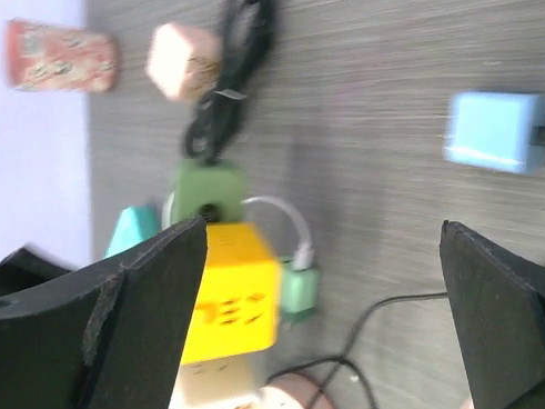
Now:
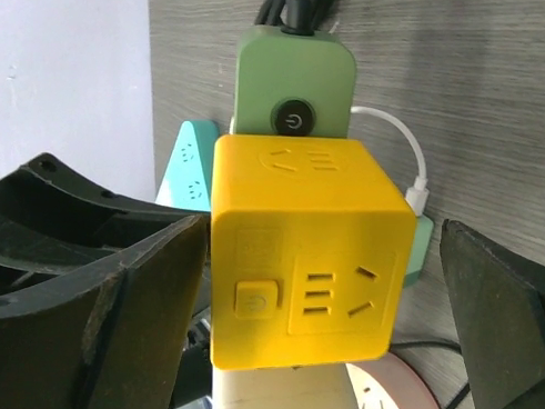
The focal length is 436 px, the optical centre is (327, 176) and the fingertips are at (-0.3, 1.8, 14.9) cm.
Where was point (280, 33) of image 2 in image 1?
[200, 168]
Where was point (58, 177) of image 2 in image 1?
[34, 266]
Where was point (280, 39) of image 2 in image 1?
[199, 169]
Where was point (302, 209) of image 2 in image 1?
[215, 267]
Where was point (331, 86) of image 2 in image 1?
[231, 194]
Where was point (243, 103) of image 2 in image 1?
[178, 208]
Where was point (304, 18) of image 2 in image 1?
[215, 150]
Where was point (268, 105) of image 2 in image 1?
[193, 208]
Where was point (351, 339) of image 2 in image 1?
[248, 338]
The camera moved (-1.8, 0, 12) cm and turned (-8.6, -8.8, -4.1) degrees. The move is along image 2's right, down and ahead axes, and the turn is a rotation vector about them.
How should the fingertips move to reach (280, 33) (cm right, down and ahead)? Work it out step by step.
In image 1: (200, 168)
Lens distortion: small
With the camera's turn undone = (200, 168) rotated by (8.6, 8.8, 4.1) degrees = (272, 96)
Disparity in y = 96 - 33 = 63 px
Pixels from centre = 96 - 176 = -80 px
Depth = (focal length * move down - pixels from centre * move ahead) / disparity = (436 * 0 - (-80) * 12) / 63 = (0 - (-960)) / 63 = 960 / 63 = 15.2 cm
Right of the camera = (x - centre x) * depth / focal length = (280 - 327) * 15.2 / 436 = -1.6 cm
Down from the camera = (y - centre y) * depth / focal length = (33 - 176) * 15.2 / 436 = -5.0 cm
From the fingertips = (right, down, depth) - fingertips = (-1.6, -5.0, 15.2) - (-0.3, 1.8, 14.9) = (-1.3, -6.8, 0.3) cm
Between the fingers? no
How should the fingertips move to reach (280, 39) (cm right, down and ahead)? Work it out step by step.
In image 1: (199, 169)
Lens distortion: small
With the camera's turn undone = (199, 169) rotated by (8.6, 8.8, 4.1) degrees = (271, 97)
Disparity in y = 97 - 39 = 58 px
Pixels from centre = 97 - 176 = -79 px
Depth = (focal length * move down - pixels from centre * move ahead) / disparity = (436 * 0 - (-79) * 12) / 58 = (0 - (-948)) / 58 = 948 / 58 = 16.3 cm
Right of the camera = (x - centre x) * depth / focal length = (280 - 327) * 16.3 / 436 = -1.8 cm
Down from the camera = (y - centre y) * depth / focal length = (39 - 176) * 16.3 / 436 = -5.1 cm
From the fingertips = (right, down, depth) - fingertips = (-1.8, -5.1, 16.3) - (-0.3, 1.8, 14.9) = (-1.5, -6.9, 1.4) cm
Between the fingers? no
